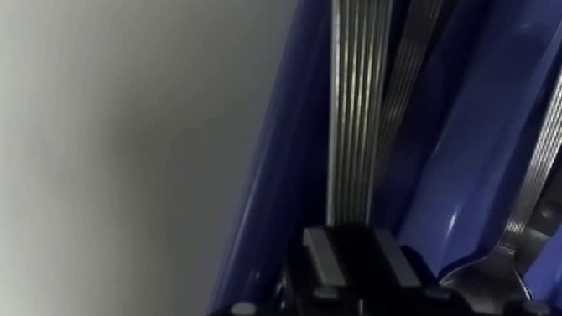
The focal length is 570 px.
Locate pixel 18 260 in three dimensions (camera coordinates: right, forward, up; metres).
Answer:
(-0.145, 0.304, -0.056)

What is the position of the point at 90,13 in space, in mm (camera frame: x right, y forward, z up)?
(-87, 262, 66)

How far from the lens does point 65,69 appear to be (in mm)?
271

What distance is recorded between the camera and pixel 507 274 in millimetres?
241

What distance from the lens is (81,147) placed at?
11.00 inches

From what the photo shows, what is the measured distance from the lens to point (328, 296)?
0.398ft

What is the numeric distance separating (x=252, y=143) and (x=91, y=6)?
96 millimetres

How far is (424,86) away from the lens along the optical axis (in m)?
0.24

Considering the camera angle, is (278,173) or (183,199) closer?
(278,173)

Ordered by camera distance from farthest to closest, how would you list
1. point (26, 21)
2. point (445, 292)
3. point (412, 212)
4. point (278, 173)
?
point (26, 21)
point (412, 212)
point (278, 173)
point (445, 292)

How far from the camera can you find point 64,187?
28.7 cm

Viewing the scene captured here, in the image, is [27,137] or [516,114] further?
[27,137]

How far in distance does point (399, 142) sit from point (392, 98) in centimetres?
2.1

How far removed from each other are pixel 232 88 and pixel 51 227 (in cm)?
12.6

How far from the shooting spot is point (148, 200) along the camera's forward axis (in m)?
0.28

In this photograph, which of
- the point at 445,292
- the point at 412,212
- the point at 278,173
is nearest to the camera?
the point at 445,292

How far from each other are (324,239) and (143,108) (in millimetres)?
143

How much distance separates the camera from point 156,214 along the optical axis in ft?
0.92

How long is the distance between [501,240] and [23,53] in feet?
0.76

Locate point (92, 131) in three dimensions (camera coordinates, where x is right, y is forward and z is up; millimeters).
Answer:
(-92, 276, 13)

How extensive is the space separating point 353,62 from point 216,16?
0.11m

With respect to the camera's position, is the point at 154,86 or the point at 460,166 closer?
the point at 460,166

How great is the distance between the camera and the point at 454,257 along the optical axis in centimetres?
25.1
